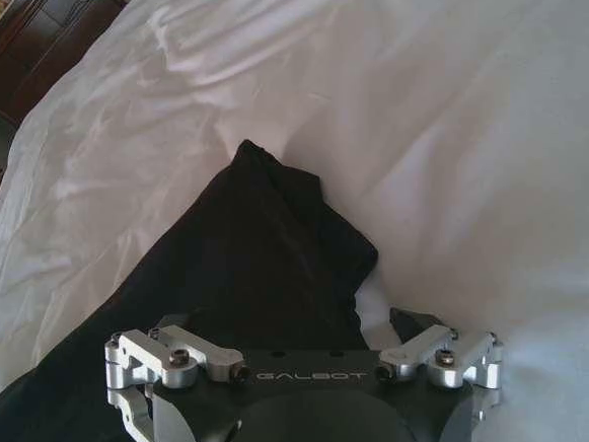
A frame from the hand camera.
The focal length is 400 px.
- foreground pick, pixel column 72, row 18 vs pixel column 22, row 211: pixel column 22, row 211
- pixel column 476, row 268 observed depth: 17.6 cm
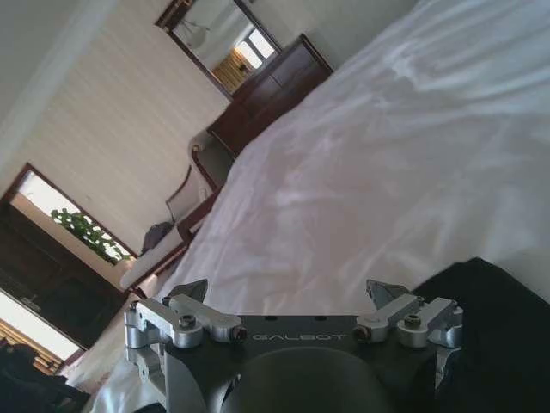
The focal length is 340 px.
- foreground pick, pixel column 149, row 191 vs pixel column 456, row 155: pixel column 456, row 155
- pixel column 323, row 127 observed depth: 75.8 cm
